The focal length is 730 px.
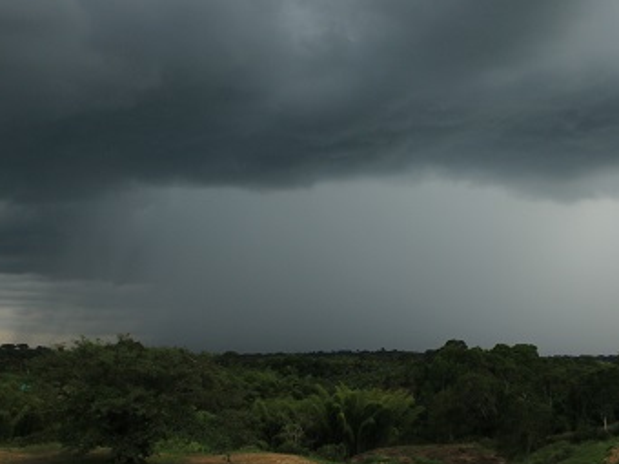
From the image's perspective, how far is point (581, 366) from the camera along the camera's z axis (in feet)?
210

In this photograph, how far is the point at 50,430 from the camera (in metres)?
43.3

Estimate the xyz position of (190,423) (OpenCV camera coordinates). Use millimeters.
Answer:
(-4542, 7381, 28682)

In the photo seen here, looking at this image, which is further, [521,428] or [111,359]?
[521,428]

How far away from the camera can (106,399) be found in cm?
2797

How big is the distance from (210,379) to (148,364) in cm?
256

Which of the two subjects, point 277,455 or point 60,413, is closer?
point 60,413

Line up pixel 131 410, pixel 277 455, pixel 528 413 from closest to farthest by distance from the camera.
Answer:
1. pixel 131 410
2. pixel 277 455
3. pixel 528 413

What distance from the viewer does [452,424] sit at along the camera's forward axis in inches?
2191

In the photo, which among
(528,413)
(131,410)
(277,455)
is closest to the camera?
(131,410)

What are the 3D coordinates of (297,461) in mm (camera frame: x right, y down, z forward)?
(-526, 11075, 35453)

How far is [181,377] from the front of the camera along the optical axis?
29.1 metres

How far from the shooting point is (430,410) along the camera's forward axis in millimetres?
56943

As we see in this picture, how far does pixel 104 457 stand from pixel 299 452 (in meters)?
15.4

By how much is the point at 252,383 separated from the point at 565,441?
85.7 feet

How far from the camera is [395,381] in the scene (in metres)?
73.0

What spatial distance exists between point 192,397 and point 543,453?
26228mm

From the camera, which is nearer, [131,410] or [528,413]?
[131,410]

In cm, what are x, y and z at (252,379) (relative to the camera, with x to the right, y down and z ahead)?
(-482, 1267, 6334)

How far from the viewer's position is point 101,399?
28.1 m

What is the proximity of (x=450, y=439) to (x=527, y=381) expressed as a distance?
25.3 ft

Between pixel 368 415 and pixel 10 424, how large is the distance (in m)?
22.8

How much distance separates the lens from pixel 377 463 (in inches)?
1545
